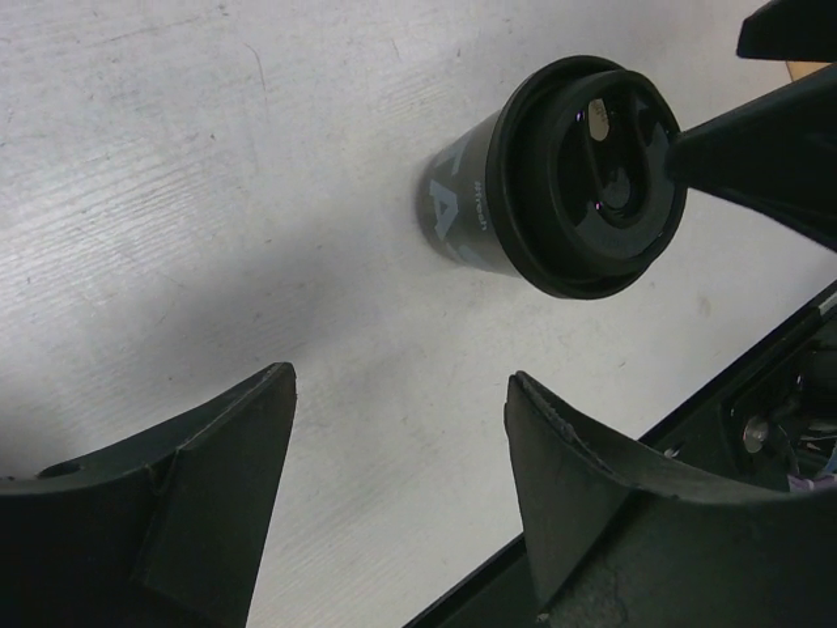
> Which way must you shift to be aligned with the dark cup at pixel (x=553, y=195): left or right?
Right.
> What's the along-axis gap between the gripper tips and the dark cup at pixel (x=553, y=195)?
2.1 inches.
